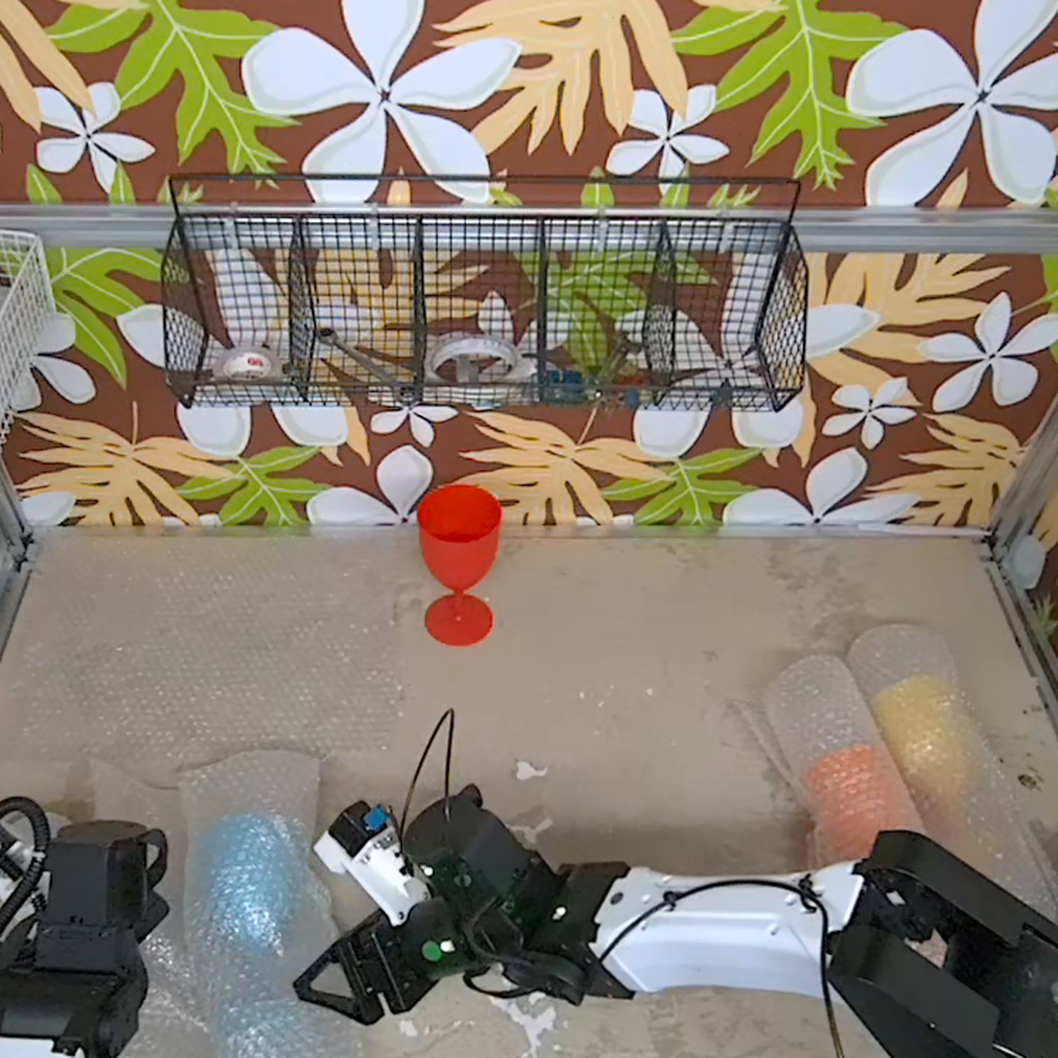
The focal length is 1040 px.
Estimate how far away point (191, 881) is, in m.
0.864
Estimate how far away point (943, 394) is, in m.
1.124
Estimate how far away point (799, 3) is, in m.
0.822
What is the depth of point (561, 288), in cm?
97.9
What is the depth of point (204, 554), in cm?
121.3
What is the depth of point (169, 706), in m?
1.071
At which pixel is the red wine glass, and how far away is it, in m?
(459, 523), 1.015 m
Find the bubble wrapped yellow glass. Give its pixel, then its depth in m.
(958, 792), 0.917 m
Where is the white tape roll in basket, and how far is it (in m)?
(458, 359), 0.979 m
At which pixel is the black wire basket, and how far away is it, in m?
(332, 289), 0.995 m
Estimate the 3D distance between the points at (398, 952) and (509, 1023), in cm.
17.3
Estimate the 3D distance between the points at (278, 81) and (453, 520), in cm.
40.8
